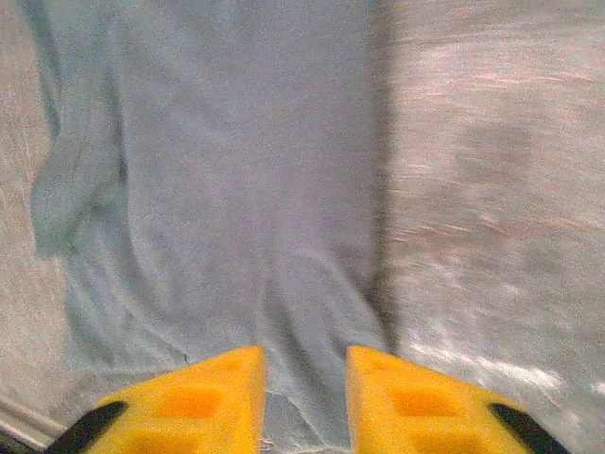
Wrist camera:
How far does the camera sit from the cloth at (236, 170) (m)? Digits only. 0.202
Give the depth of the spot at (258, 232) relative to the camera. (Unit: m) Digits only. 0.203
How far back from the lens is the spot at (323, 413) (m)? Digits only. 0.206
From the cloth at (236, 170), how far is the spot at (370, 128) (m)? Digits only. 0.076
